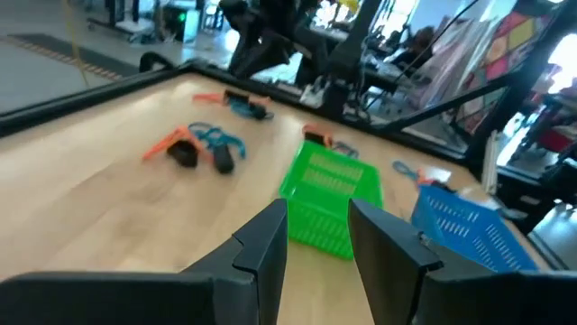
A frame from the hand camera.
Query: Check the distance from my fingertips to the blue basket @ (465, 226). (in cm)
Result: Something like 39.2 cm.
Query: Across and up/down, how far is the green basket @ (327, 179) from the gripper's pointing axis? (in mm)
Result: It's 42 mm to the right and 107 mm down.
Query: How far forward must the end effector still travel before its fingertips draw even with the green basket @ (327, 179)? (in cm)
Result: Close to 29.2 cm.
